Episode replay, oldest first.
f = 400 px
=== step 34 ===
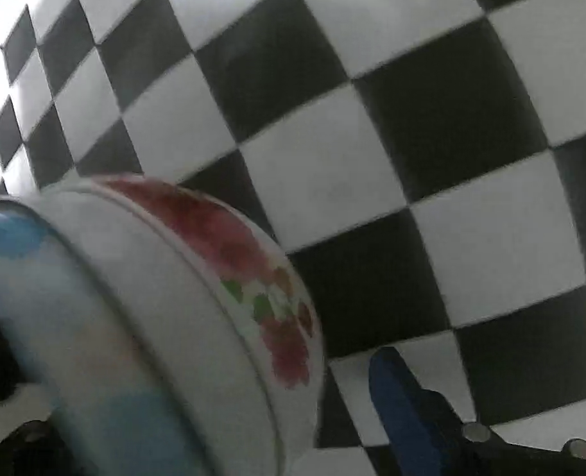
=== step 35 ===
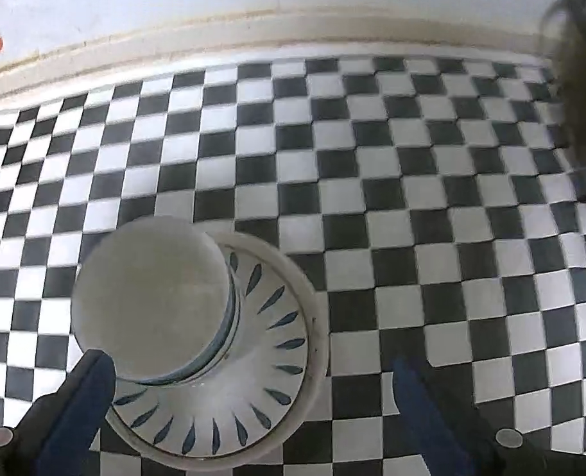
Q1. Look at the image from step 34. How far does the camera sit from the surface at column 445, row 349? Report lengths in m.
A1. 0.100 m

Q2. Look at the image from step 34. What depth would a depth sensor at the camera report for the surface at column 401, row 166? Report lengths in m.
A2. 0.096 m

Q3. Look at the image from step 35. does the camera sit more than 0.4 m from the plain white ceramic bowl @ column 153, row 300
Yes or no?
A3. no

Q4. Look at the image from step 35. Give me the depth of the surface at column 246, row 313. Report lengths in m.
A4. 0.325 m

